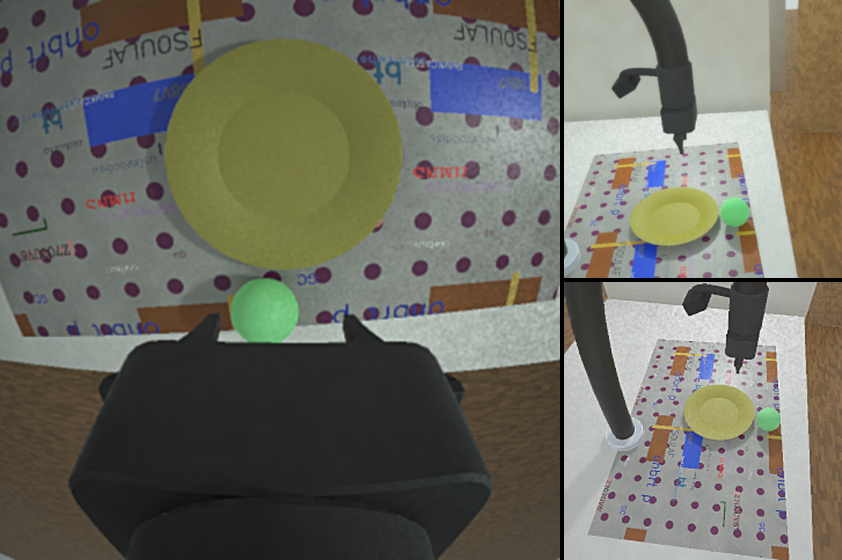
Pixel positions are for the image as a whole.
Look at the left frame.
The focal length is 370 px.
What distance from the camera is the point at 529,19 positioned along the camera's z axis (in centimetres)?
21.0

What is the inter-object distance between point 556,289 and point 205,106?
1.289 ft

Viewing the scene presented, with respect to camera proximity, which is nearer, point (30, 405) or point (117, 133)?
point (117, 133)

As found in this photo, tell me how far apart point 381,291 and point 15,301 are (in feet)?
1.29

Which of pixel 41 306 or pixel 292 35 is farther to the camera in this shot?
pixel 41 306

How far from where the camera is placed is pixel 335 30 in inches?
9.09

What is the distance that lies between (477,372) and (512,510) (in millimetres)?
1615

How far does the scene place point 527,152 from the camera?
266 millimetres

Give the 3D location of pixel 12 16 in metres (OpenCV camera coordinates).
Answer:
(-0.242, -0.237, 0.210)

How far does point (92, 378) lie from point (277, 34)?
4.424 ft

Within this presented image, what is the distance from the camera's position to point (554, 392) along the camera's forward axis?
128.1 cm

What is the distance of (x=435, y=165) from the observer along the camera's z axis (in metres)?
0.28

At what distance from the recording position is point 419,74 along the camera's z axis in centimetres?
24.4

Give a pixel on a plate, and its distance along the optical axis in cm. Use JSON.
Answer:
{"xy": [283, 154], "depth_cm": 27.3}

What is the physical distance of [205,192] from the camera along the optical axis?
0.920ft

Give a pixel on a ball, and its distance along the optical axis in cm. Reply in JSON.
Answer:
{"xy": [264, 310], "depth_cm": 28.0}

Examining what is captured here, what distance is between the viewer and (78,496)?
0.175ft

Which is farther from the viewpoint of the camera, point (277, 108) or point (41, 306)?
point (41, 306)

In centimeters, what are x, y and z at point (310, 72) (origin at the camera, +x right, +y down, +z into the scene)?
(2.2, -15.0, 23.8)
